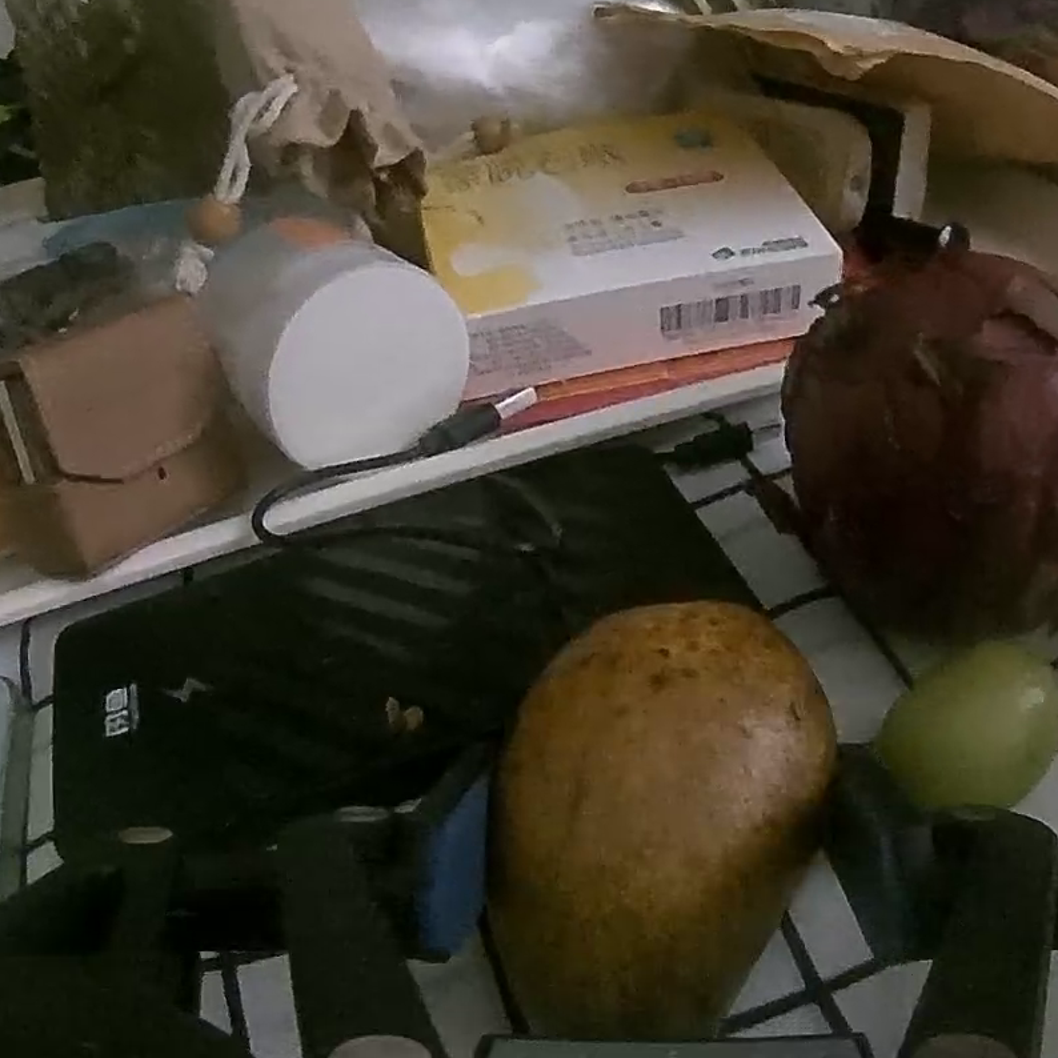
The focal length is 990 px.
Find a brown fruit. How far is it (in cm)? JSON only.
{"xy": [665, 768], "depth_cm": 12.7}
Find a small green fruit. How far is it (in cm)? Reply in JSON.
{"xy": [977, 732], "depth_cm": 15.5}
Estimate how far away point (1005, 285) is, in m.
0.166
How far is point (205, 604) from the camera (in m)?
0.195
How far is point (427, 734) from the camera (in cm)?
17.2
